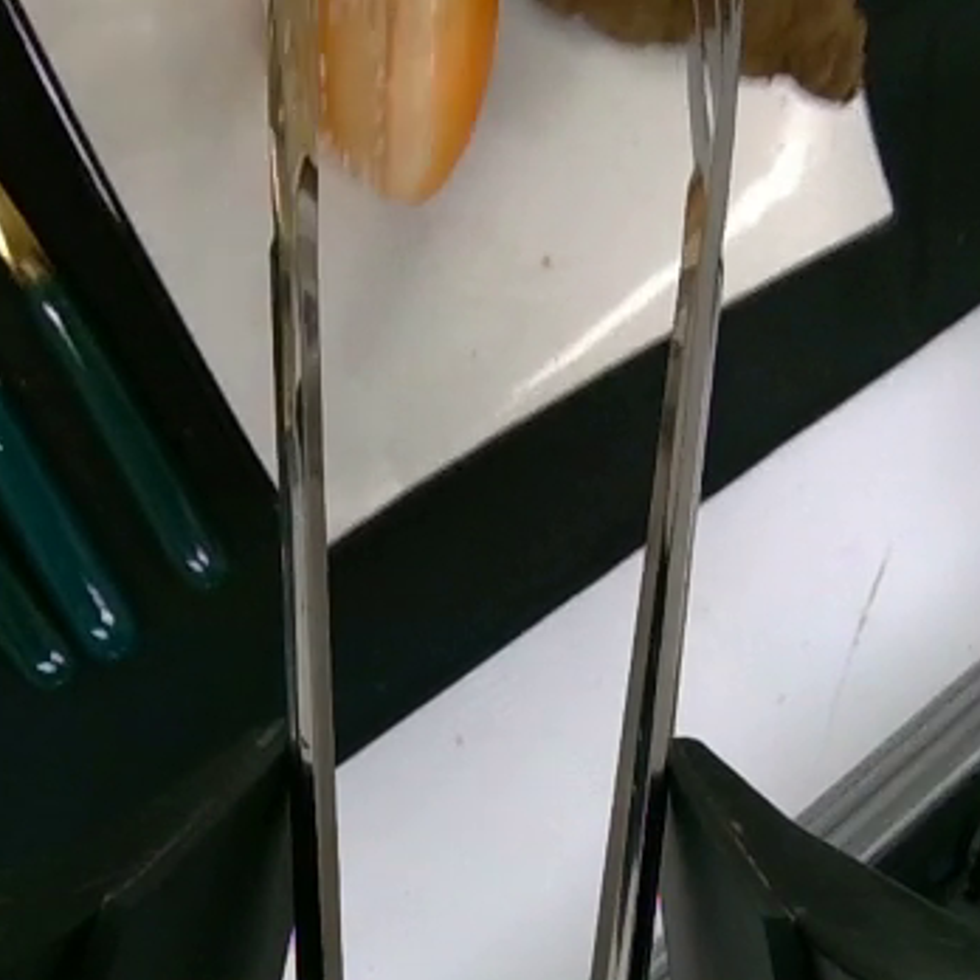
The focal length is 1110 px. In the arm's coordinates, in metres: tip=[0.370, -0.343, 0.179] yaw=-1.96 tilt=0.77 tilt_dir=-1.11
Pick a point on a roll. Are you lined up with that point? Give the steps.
Roll: pixel (412, 57)
Going straight down, the gripper lands at: (174, 529)
Gap right in the picture ≈ 0.044 m
Gap up in the picture ≈ 0.100 m
Picture right, in the arm's axes = (cos(yaw), sin(yaw)) = (cos(-1.96), sin(-1.96)) = (-0.379, -0.925)
Picture up, in the arm's axes = (-sin(yaw), cos(yaw)) = (0.925, -0.379)
Move = gap right · picture right + gap up · picture up = 0.044 · (-0.379, -0.925) + 0.100 · (0.925, -0.379) = (0.076, -0.079) m
New position = tip + move = (0.370, -0.343) + (0.076, -0.079) = (0.446, -0.422) m
Length of the move = √(0.076² + (-0.079)²) = 0.110 m
Lined up (within 0.02 m)? 0.110 ≥ 0.02, so no
